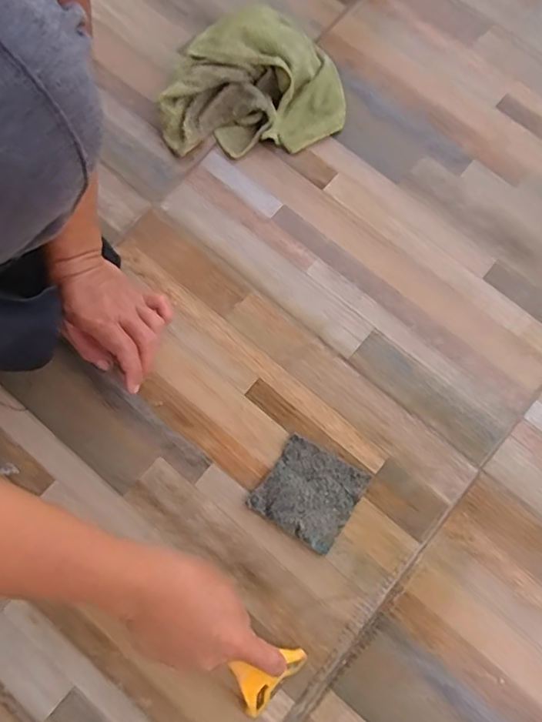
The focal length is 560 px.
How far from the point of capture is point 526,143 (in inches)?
22.92

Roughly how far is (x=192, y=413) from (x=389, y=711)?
29.6 cm

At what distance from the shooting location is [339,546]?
0.487 metres

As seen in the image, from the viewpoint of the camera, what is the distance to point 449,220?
0.558 meters

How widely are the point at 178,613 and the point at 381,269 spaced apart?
353mm

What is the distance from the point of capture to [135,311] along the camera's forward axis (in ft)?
1.574

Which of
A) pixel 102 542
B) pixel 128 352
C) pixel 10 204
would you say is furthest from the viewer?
pixel 128 352

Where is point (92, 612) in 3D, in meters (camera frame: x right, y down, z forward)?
(-0.150, 0.211, 0.472)

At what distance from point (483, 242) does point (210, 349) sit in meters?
0.287

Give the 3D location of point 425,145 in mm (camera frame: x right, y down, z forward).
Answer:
(160, -223, 583)

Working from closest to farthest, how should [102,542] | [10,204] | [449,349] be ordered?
1. [10,204]
2. [102,542]
3. [449,349]

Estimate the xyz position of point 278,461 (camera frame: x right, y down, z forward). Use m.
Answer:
(0.006, 0.089, 0.500)

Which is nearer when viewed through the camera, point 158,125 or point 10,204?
point 10,204

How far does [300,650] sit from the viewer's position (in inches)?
18.12

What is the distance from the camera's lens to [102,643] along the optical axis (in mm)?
467

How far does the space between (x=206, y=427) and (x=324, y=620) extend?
0.631 feet

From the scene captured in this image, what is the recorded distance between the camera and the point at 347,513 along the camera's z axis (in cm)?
48.8

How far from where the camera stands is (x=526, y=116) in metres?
0.586

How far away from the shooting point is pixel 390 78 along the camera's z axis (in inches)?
24.12

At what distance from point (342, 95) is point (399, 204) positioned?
0.440 feet

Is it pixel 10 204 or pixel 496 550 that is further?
pixel 496 550

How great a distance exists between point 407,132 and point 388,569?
43.1 cm

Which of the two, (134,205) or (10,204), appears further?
(134,205)
